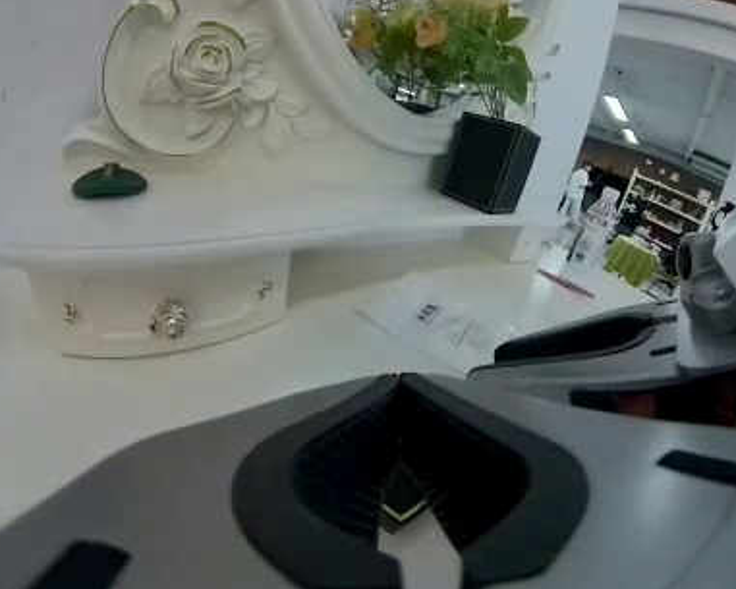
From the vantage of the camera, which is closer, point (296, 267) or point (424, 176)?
point (296, 267)

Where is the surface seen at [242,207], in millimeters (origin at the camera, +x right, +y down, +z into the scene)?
(-94, -62, 202)

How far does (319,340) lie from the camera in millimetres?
235

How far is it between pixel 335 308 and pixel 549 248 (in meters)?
0.469

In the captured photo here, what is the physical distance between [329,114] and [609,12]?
109.1 cm

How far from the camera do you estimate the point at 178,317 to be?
160 millimetres

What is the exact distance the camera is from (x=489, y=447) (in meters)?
0.071

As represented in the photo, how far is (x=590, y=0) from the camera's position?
368mm

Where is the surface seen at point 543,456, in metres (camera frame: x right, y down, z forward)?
(0.040, 0.040, 0.060)

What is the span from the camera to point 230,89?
0.192m

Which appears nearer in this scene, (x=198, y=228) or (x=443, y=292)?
(x=198, y=228)

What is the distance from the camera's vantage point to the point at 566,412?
0.076 m

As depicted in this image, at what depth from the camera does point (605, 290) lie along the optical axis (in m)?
0.452

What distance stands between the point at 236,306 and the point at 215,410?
70 millimetres

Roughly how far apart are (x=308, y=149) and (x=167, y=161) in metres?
0.136

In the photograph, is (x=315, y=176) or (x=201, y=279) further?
(x=315, y=176)

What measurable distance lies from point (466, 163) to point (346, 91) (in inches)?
7.19

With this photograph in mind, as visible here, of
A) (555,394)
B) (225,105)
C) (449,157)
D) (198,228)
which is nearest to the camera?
(555,394)

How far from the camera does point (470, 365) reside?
24.1 cm

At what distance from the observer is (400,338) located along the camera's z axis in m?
0.256

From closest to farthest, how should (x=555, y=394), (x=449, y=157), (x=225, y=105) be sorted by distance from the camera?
1. (x=555, y=394)
2. (x=225, y=105)
3. (x=449, y=157)

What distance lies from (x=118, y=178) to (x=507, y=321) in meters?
0.382

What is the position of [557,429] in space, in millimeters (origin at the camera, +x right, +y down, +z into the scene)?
(50, 39, 70)
